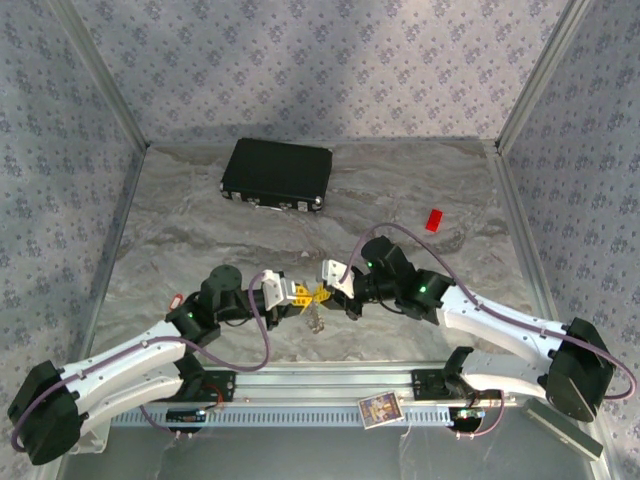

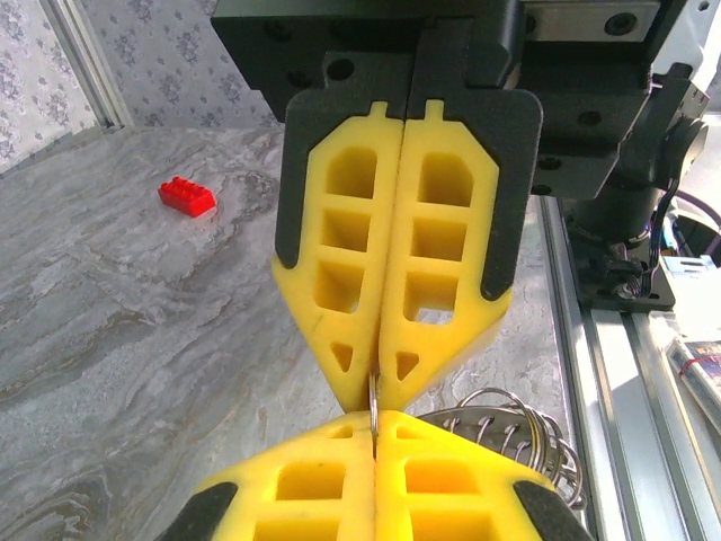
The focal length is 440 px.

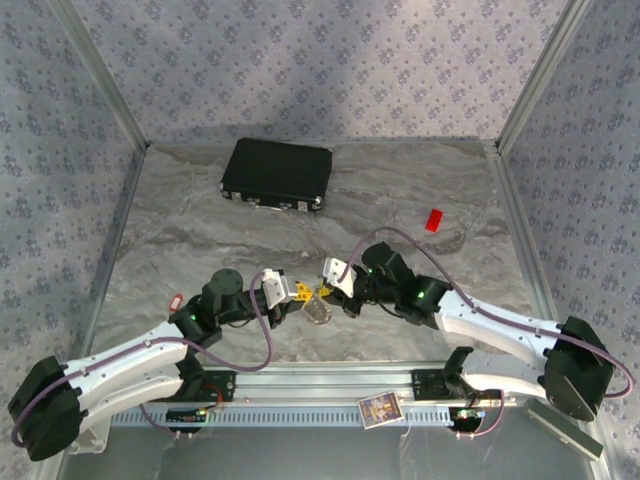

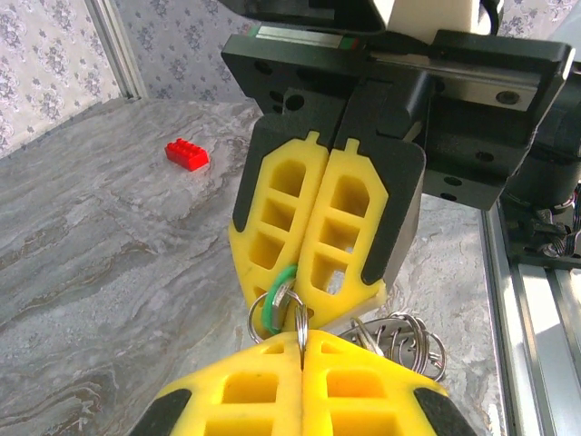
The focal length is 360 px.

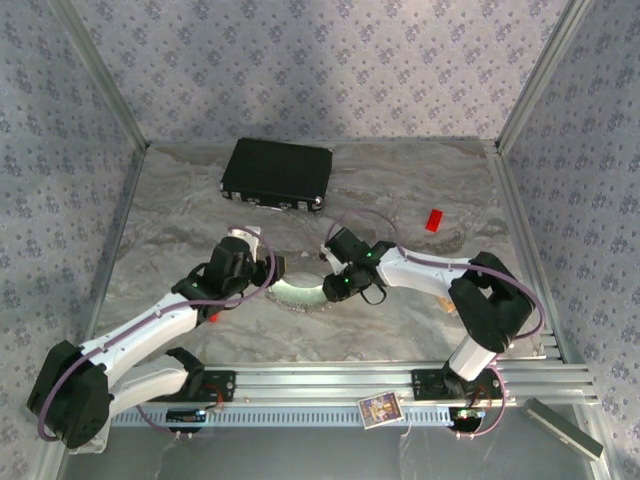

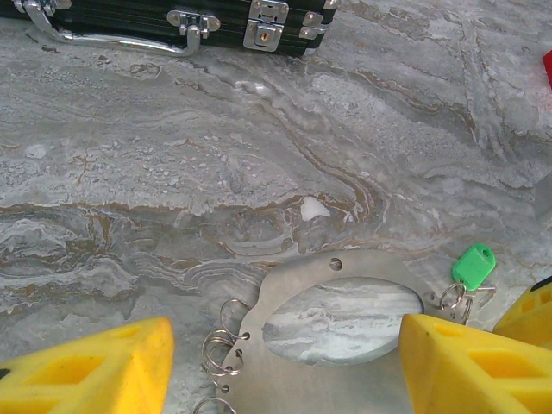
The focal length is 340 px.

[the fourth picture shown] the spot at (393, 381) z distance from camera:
2.6 in
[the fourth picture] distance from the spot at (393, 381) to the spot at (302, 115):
3.0 in
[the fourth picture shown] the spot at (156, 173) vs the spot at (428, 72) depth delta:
16.0 in
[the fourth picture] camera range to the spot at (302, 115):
4.2 in
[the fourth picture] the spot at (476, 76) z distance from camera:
3.8 in
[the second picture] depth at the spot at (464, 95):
3.5 in
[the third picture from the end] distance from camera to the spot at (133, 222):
16.6 in
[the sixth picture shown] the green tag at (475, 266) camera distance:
10.0 in
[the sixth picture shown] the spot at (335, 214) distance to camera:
9.6 in
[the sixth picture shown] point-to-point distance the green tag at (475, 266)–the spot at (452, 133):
5.0 in
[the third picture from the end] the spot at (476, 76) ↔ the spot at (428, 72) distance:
0.5 in
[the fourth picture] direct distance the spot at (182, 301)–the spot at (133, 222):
5.8 in
